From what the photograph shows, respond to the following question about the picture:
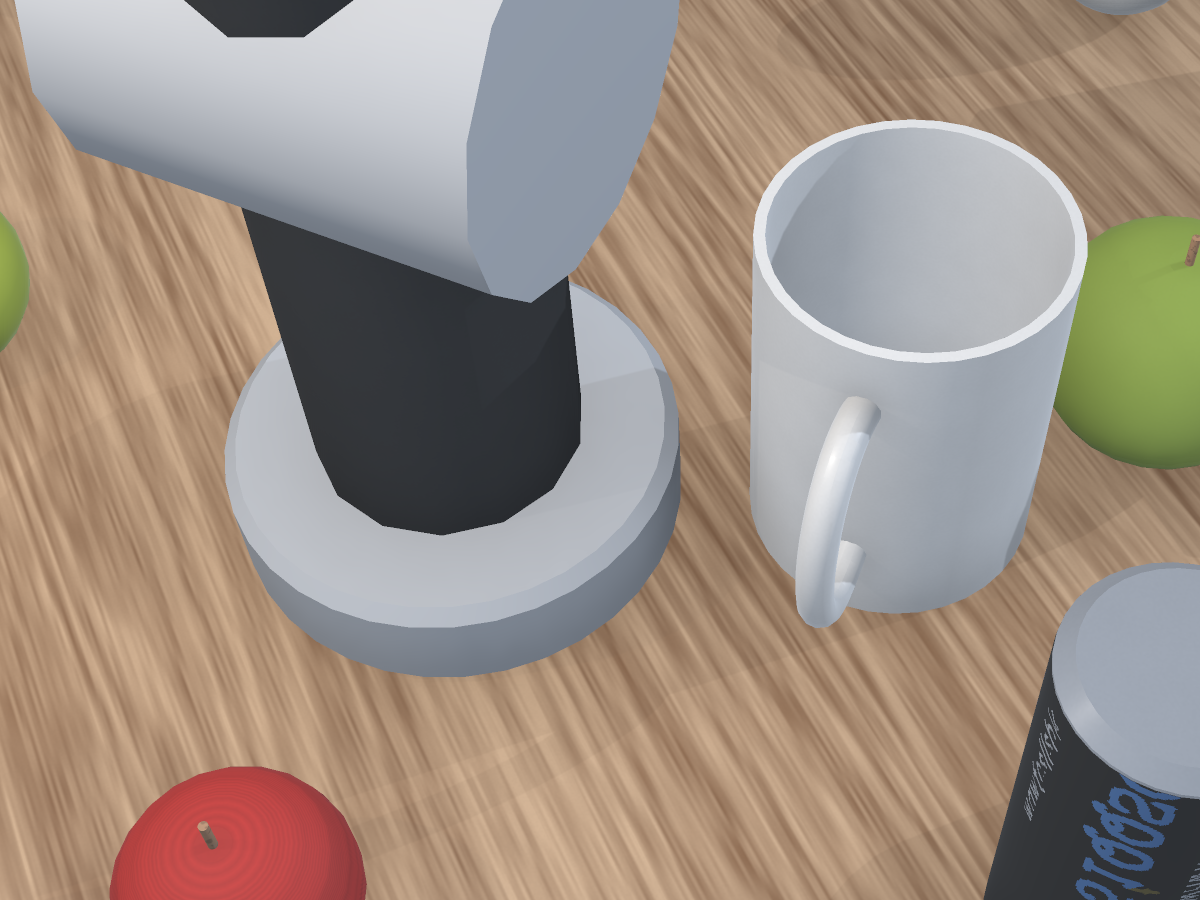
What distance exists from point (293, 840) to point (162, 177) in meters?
0.158

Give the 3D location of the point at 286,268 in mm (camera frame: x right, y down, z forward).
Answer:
(-74, -43, 434)

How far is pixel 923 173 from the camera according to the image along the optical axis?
49.2 cm

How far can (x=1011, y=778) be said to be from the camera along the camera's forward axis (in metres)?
0.491

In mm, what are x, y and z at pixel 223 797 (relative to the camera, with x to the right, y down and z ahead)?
(-91, 84, 440)

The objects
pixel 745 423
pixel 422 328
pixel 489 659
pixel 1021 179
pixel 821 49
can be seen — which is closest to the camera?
pixel 422 328

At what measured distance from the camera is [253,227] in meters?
0.436

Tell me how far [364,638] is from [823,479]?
14.4cm

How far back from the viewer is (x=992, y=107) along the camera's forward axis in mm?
644

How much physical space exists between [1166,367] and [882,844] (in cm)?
15.1

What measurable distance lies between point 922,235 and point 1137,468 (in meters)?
0.104

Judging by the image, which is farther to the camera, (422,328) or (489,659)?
(489,659)

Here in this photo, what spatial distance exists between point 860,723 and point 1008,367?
4.62 inches

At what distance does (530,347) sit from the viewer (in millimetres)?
463

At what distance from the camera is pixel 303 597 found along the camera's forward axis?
1.656 feet

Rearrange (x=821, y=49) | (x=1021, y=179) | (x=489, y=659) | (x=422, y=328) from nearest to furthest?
(x=422, y=328), (x=1021, y=179), (x=489, y=659), (x=821, y=49)

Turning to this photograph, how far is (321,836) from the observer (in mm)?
441

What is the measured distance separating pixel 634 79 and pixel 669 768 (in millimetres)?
190

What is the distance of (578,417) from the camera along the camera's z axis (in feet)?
1.698

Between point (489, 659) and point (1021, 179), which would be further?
point (489, 659)

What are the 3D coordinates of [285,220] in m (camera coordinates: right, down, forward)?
(-0.069, -0.050, 0.401)

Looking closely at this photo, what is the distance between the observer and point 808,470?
48.6cm
